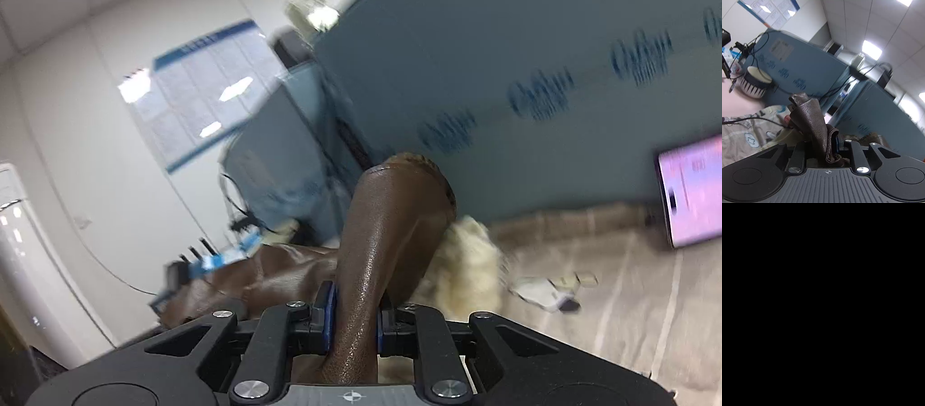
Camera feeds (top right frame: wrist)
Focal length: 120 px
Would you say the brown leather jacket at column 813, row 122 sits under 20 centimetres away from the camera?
Yes
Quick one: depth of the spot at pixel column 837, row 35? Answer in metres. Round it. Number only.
3.43
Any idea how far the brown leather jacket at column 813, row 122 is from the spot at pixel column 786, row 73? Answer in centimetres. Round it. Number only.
35
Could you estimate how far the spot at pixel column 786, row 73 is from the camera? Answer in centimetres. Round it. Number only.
40
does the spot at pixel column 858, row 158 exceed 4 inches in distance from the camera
No
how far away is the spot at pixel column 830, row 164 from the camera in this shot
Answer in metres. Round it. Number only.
0.09
